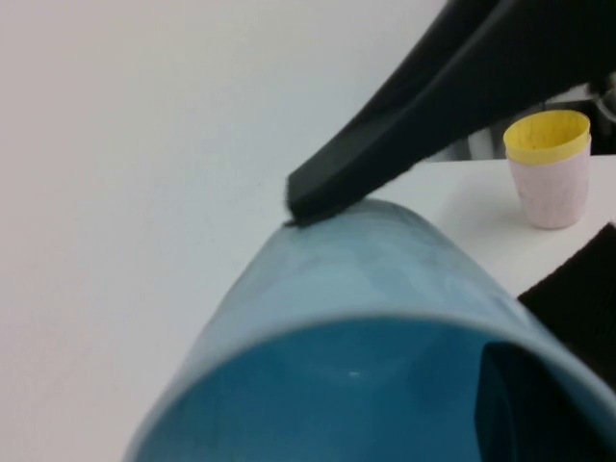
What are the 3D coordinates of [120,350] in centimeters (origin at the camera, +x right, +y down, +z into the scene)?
(-17.8, 10.7, 55.5)

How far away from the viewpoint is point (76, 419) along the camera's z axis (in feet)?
1.708

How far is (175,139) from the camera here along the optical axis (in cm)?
58.4

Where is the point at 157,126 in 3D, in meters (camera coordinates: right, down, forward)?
(-0.147, -0.107, 0.566)

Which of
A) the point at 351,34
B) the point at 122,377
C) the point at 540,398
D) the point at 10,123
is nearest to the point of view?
the point at 540,398

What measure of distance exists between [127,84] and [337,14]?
0.331 m

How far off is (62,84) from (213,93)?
0.548ft

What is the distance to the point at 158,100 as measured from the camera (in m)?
0.564

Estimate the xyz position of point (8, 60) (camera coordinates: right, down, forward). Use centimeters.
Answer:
(-22.9, -13.4, 44.7)

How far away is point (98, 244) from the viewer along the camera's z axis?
0.528 meters

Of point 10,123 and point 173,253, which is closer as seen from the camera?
point 10,123

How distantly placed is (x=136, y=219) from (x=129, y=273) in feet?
0.169

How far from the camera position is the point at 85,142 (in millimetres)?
508

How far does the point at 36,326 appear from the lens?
19.15 inches

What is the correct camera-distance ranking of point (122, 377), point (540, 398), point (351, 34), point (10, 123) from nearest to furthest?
point (540, 398), point (10, 123), point (122, 377), point (351, 34)

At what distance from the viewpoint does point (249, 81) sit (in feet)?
2.144

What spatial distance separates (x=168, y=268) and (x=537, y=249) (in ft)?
1.238

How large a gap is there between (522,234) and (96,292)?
1.434 ft

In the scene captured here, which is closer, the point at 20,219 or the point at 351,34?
the point at 20,219

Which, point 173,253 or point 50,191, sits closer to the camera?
point 50,191

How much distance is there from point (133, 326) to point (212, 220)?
0.455ft

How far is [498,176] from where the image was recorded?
0.752 meters

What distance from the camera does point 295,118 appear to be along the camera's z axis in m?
0.714
